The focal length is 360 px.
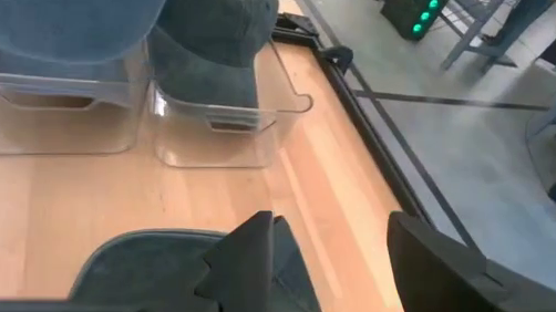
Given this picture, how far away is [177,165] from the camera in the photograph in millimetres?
409

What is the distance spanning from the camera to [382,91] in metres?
2.590

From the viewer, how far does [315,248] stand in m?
0.399

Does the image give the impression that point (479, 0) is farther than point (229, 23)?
Yes

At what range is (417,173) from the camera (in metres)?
2.068

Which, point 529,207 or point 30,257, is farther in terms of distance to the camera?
point 529,207

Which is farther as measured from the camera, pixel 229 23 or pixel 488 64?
pixel 488 64

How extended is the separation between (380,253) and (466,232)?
1.715 meters

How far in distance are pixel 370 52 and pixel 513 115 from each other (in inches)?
58.13

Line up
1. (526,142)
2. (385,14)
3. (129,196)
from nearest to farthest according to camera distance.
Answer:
1. (129,196)
2. (526,142)
3. (385,14)

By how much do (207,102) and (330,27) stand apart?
9.287ft

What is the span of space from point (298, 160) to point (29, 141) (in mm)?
297

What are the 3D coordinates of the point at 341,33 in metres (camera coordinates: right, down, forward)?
(0.531, -1.010, 2.997)

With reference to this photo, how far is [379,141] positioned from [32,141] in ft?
1.453

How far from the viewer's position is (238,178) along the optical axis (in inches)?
16.88

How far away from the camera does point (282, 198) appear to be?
17.01 inches

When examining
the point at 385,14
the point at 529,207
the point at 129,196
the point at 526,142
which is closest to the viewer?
the point at 129,196

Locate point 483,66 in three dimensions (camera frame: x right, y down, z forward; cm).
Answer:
(218.3, -94.6, 372.4)

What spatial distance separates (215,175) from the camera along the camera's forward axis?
0.421 meters

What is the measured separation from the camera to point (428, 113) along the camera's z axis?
2.618 metres

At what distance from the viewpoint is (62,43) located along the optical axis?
0.304 meters

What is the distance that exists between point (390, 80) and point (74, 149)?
2.672m

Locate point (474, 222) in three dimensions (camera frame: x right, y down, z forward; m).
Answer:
(1.101, 0.375, 1.932)
